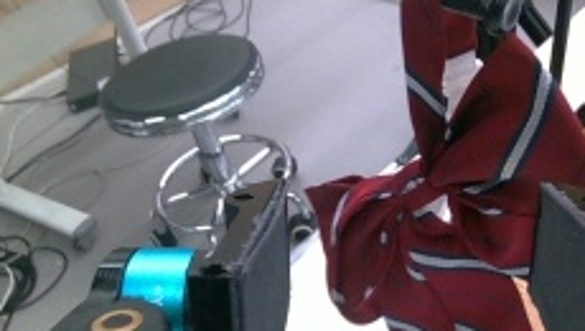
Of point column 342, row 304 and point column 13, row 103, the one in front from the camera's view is point column 342, row 304.
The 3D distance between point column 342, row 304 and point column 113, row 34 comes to 2.3 metres.
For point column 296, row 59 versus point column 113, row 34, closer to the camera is point column 296, row 59.
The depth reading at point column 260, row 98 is 1.8 metres.
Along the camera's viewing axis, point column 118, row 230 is 1.4 metres out.
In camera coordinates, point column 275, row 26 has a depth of 2.1 metres.
